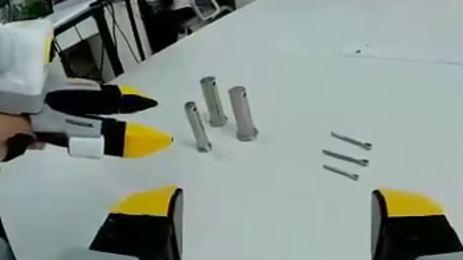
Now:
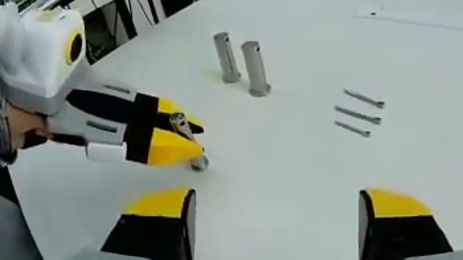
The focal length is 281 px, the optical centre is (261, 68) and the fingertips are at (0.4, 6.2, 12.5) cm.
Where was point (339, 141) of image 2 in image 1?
[327, 186]
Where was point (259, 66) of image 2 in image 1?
[246, 111]
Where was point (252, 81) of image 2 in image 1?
[238, 125]
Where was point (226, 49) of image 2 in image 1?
[213, 93]
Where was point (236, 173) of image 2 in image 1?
[223, 217]
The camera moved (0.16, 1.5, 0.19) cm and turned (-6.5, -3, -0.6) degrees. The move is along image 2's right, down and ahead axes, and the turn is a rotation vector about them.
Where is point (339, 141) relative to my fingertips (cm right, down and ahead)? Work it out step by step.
Match in image 1: (327, 186)
Lens distortion: too large to triangulate
Estimated depth ≈ 24.8 cm
Right of the camera ≈ 7.2 cm
Down from the camera ≈ 6.8 cm
Offset = (right, down, depth) - fingertips = (7.2, 6.8, 24.8) - (0.4, 6.2, 12.5) = (6.8, 0.6, 12.3) cm
Between the fingers? no
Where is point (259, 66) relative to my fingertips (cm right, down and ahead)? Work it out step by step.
Match in image 1: (246, 111)
Lens distortion: small
Corrected for the turn = (246, 111) rotated by (6.5, 3, 0.6) degrees = (261, 79)
Shift in y = 79 - 66 = 13 px
Pixels from centre = 79 - 68 = 11 px
Depth = (focal length × move down - pixels from centre × move ahead) / shift = (281 × 1.5 - 11 × 0.19) / 13 = (421.5 - 2.09) / 13 = 419.41 / 13 = 32.3 cm
Right of the camera = (x - centre x) × depth / focal length = (259 - 261) × 32.3 / 281 = -0.2 cm
Down from the camera = (y - centre y) × depth / focal length = (66 - 68) × 32.3 / 281 = -0.2 cm
Offset = (right, down, depth) - fingertips = (-0.2, -0.2, 32.3) - (0.4, 6.2, 12.5) = (-0.6, -6.4, 19.8) cm
Between the fingers? no
